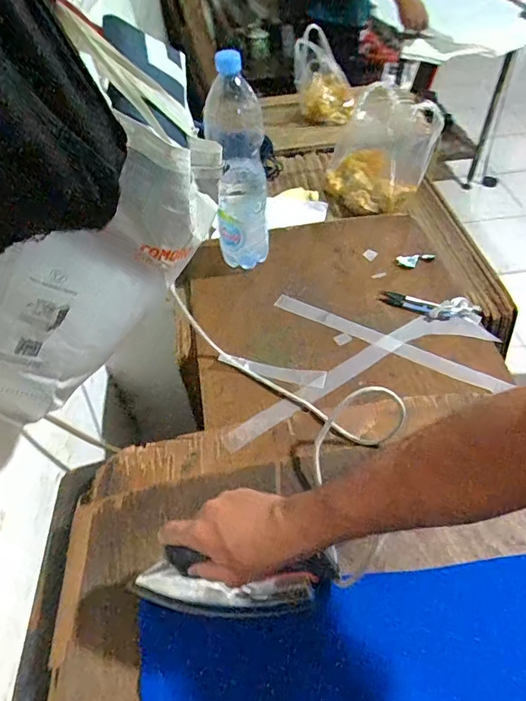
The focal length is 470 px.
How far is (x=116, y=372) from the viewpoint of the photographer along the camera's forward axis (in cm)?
96.4

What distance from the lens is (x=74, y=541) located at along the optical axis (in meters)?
0.585

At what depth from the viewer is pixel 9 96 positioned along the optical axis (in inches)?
9.47

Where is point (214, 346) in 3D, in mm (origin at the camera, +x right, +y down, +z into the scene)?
(-74, -6, 732)

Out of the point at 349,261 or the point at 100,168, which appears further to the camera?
the point at 349,261

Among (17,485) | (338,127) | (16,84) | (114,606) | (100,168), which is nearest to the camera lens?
(16,84)

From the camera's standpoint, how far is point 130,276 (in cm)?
38.4

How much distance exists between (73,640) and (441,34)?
7.006ft

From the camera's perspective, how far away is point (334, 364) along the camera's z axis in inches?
28.39

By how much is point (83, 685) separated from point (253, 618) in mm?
183

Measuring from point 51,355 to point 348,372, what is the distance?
1.419 feet

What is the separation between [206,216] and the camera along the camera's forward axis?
0.404 m

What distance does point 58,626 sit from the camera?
1.722ft

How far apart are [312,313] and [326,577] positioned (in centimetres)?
41.3

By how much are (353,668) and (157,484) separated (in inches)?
12.10

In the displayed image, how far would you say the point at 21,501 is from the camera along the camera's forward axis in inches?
23.18

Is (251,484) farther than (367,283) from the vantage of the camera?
No

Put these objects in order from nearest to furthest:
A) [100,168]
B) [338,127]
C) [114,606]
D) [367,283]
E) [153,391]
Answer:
[100,168] < [114,606] < [367,283] < [153,391] < [338,127]

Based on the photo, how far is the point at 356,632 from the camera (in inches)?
19.10

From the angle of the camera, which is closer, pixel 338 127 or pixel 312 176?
pixel 312 176

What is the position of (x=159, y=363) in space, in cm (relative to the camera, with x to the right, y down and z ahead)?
(-20.5, 2.6, 93.6)

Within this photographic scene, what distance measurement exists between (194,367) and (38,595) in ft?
1.197

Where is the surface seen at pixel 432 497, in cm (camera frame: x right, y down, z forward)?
(13.3, 11.6, 37.1)
